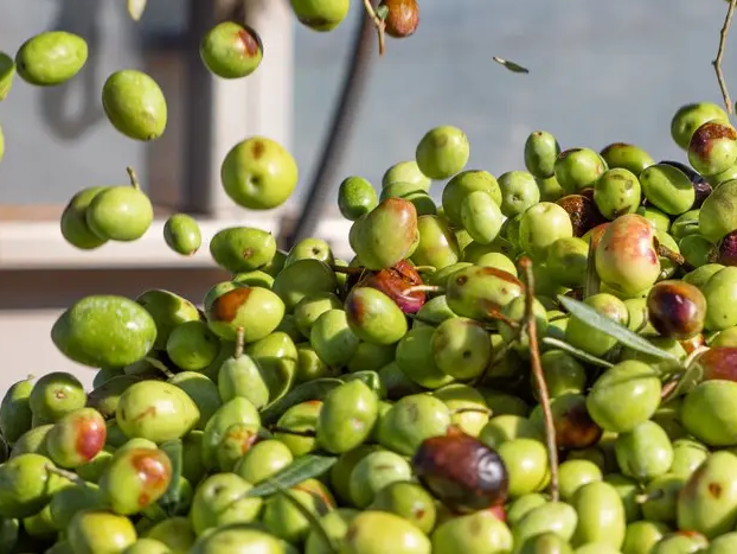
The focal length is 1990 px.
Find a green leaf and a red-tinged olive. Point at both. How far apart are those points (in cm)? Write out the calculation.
Green leaf: at (615, 331), depth ≈ 52.8 cm
Red-tinged olive: at (462, 471), depth ≈ 48.9 cm
Gap across the image ≈ 4.8 cm
Depth gap = 52.8 − 48.9 = 3.9 cm
Total distance = √(gap across the image² + depth gap²) = √(4.8² + 3.9²) = 6.2 cm
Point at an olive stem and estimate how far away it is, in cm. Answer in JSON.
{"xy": [538, 376], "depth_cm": 51.3}
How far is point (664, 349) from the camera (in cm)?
55.1
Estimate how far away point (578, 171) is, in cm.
65.1
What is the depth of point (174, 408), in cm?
54.7
